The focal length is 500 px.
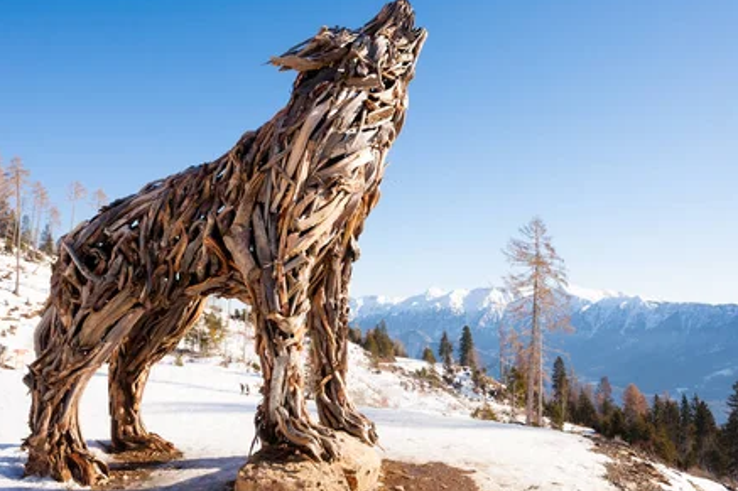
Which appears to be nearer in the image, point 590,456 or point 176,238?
point 176,238

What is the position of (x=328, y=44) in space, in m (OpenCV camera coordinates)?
(-0.52, -2.64, 6.45)

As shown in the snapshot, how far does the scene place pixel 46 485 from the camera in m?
6.83

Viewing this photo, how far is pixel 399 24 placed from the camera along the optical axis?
6.96 metres

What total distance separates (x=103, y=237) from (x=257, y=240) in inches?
107

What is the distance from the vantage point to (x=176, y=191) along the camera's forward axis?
23.5 ft

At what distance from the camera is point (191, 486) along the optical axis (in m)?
6.97

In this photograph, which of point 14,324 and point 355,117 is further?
point 14,324

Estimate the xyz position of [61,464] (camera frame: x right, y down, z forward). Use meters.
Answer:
(-3.99, 2.85, 7.01)

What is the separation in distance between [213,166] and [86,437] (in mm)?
6606

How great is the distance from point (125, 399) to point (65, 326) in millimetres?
2118

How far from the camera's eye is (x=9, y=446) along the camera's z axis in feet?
30.0

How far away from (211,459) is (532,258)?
16.5m

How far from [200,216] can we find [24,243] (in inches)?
2847

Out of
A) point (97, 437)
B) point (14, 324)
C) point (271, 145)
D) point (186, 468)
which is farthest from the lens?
point (14, 324)

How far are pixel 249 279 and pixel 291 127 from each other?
1.96m

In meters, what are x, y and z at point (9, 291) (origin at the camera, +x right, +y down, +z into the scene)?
(-28.32, 3.48, 42.06)

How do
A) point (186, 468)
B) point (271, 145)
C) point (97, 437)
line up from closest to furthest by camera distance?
point (271, 145) → point (186, 468) → point (97, 437)

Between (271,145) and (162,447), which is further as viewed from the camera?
(162,447)

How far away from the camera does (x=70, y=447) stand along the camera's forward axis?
23.5 feet

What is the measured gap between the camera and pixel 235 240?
21.2 ft

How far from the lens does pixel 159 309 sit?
26.4 ft

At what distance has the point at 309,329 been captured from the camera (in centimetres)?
738
